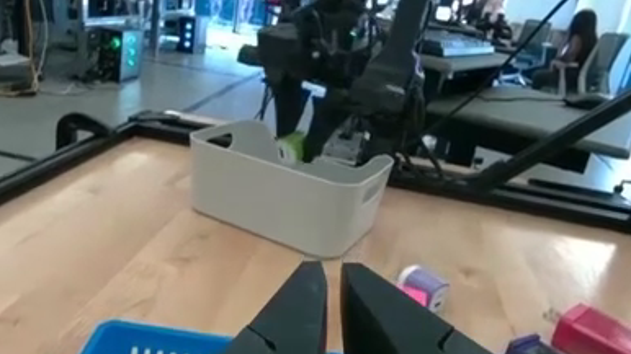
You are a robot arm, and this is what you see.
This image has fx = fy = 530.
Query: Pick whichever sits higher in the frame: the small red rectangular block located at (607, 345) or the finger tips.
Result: the finger tips
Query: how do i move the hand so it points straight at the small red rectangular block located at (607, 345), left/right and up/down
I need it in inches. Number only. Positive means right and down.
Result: [9.3, 7.6]
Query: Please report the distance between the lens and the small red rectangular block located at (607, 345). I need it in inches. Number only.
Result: 15.8
